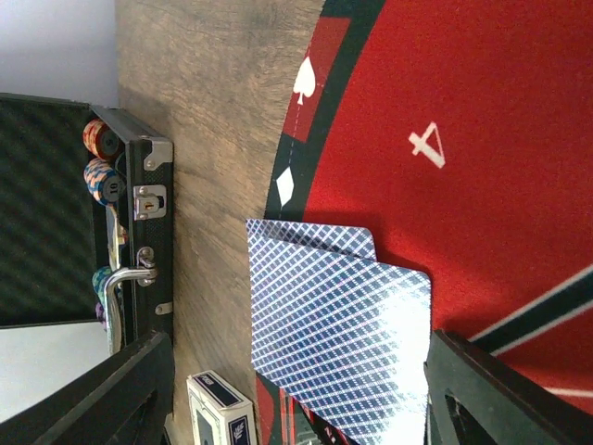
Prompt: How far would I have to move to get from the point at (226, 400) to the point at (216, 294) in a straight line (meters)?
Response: Approx. 0.064 metres.

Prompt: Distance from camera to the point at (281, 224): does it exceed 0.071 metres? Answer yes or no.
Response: Yes.

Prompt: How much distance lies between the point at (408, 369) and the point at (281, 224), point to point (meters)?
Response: Approx. 0.072 metres.

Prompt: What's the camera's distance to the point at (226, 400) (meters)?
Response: Approx. 0.210 metres.

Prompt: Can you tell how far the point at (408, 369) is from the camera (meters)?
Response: Approx. 0.103 metres.

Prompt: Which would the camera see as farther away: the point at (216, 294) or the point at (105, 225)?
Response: The point at (105, 225).

